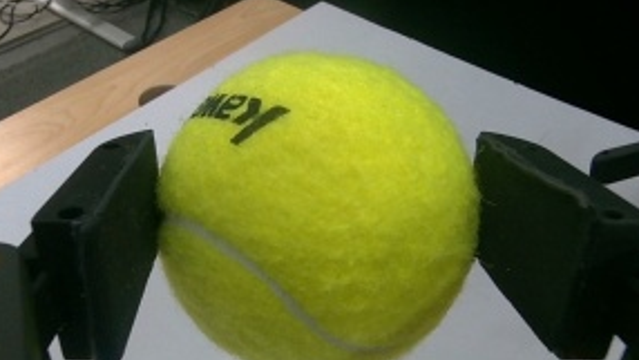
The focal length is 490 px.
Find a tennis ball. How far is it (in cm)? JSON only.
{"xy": [318, 191], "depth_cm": 6.7}
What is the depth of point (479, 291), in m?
0.33
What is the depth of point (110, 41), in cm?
176.4
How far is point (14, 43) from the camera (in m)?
1.75
